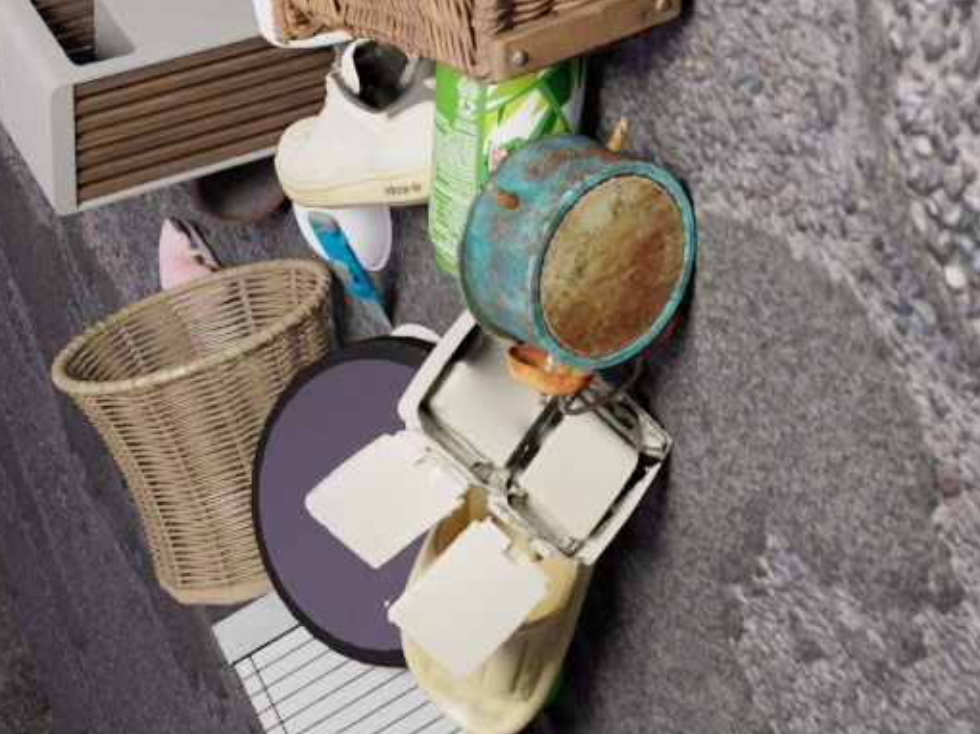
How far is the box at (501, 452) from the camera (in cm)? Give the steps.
Opposite edges: (625, 384), (408, 638)
True size: about 18.9 cm
Apparent size = sqrt((625 - 408)^2 + (638 - 384)^2) = 334 px
Focal length: about 1760 px
Distance from the camera = focal length * true size / apparent size = 1760 * 18.9 / 334 = 99.6 cm
